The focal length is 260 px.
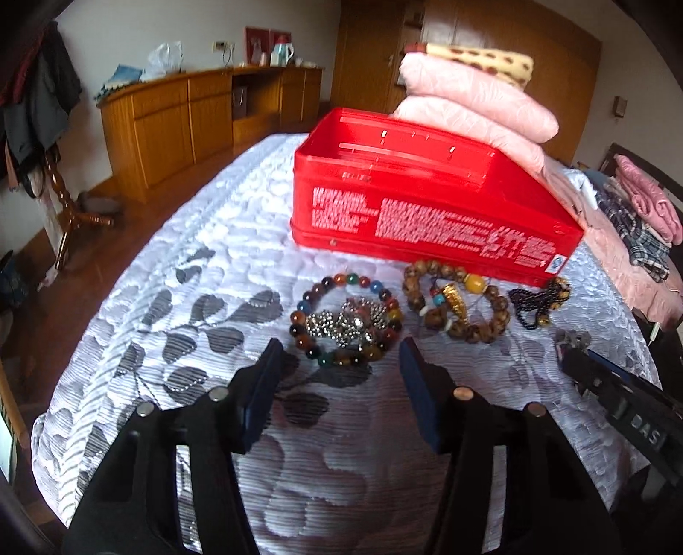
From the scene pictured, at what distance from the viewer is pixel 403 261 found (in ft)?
0.62

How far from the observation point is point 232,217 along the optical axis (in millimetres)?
208

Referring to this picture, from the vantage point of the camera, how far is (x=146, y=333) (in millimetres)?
118

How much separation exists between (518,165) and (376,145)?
0.20m

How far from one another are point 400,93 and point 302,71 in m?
1.74

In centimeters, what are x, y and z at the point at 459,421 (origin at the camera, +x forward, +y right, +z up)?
(6.4, 3.5, -4.2)

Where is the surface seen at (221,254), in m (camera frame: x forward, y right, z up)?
(0.172, -0.086, 0.019)

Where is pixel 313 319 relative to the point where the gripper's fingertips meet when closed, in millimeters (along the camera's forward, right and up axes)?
(7, -15, 14)

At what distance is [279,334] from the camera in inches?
5.30

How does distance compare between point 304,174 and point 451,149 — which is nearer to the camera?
point 304,174

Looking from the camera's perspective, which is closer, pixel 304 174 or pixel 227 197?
pixel 304 174

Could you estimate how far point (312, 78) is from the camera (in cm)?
209.0

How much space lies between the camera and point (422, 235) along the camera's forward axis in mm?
171

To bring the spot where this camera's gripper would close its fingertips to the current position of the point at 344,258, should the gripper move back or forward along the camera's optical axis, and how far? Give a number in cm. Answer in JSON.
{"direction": "forward", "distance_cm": 5.3}

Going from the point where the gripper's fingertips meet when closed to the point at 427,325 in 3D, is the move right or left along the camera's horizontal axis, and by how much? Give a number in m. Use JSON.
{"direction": "right", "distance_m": 0.050}

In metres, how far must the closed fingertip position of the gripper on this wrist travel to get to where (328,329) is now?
0.01

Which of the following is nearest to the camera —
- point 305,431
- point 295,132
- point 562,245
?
point 305,431

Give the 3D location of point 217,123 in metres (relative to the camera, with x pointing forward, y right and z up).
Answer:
(1.355, -0.825, 1.037)

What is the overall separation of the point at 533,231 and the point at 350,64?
423.9cm

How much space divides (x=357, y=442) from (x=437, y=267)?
0.13 metres

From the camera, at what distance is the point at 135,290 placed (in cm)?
13.8

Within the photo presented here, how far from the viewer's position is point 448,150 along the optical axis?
321 millimetres

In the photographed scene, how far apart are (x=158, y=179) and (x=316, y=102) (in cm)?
201.8

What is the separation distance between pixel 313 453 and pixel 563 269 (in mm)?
309

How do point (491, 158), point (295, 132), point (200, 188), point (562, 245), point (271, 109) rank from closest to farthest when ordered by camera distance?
point (562, 245) < point (491, 158) < point (200, 188) < point (271, 109) < point (295, 132)

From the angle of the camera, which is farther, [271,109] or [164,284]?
[271,109]

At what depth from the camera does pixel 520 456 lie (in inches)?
1.93
